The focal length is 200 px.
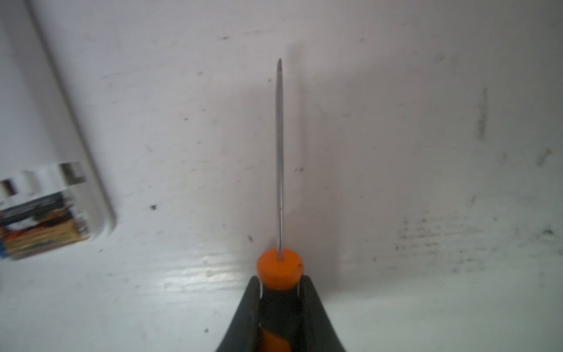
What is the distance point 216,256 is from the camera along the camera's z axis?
0.099 meters

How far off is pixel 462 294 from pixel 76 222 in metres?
0.185

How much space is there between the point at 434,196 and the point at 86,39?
0.167m

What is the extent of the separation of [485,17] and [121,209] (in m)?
0.179

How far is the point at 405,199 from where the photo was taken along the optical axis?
9.2 centimetres

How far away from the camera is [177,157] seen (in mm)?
92

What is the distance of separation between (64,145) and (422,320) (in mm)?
186

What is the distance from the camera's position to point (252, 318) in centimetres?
6.9

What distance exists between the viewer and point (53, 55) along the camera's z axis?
0.281 ft

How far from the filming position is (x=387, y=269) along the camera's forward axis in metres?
0.098

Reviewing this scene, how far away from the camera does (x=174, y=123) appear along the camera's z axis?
0.089m

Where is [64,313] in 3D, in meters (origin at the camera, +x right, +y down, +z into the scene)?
(-0.115, 0.070, 0.105)

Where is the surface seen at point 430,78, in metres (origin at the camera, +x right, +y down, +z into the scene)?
(0.064, -0.038, 0.085)

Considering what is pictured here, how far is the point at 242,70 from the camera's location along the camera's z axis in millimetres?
86

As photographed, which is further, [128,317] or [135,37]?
[128,317]
